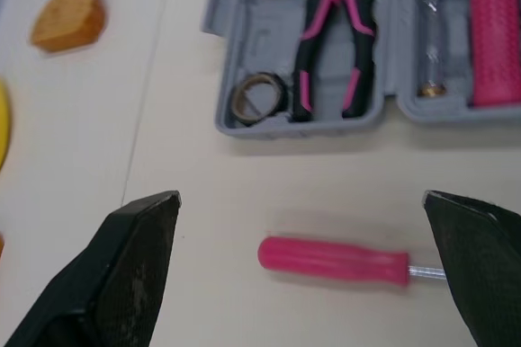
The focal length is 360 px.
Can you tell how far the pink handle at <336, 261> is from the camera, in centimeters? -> about 19 centimeters
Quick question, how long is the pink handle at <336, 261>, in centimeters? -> about 9 centimeters
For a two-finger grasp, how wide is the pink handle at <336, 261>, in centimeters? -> about 2 centimeters
